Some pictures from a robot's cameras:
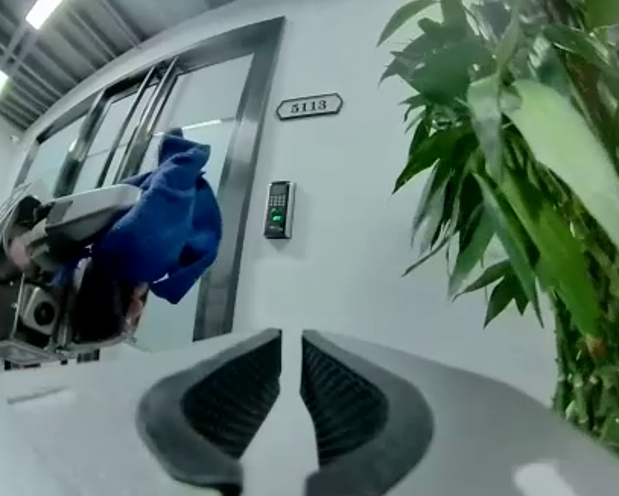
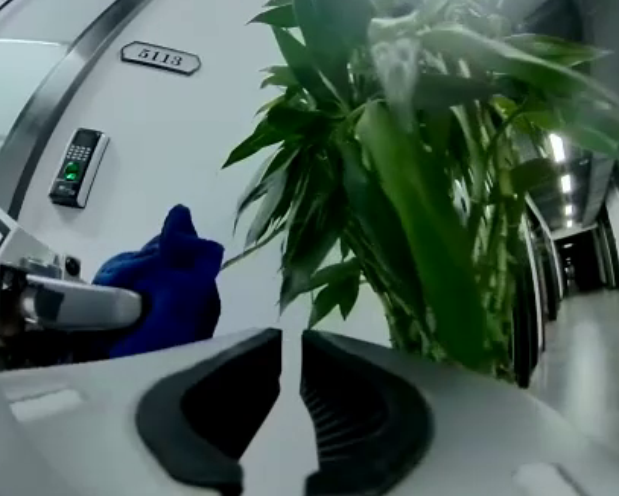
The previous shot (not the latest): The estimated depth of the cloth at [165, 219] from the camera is 13 cm.
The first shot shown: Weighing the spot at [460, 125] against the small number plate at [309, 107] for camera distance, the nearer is the spot at [460, 125].
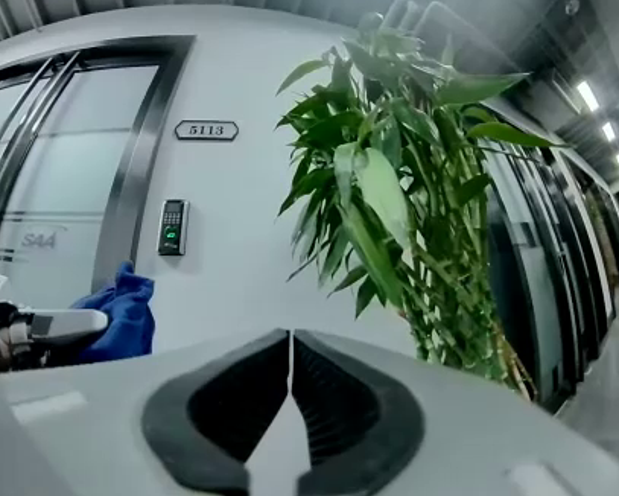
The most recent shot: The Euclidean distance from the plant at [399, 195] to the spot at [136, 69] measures 156 cm.
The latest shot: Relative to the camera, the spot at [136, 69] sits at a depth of 86 cm.
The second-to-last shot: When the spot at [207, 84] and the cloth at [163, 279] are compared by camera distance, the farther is the spot at [207, 84].
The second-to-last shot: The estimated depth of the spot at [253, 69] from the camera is 77 cm.
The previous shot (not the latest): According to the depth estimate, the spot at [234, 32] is 76 cm from the camera.
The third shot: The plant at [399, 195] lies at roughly 22 cm from the camera.
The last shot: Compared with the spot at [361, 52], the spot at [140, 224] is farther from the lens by 26 cm.
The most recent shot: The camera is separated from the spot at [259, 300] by 70 cm.
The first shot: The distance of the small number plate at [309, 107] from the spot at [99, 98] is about 207 cm.
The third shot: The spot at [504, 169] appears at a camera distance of 157 cm.
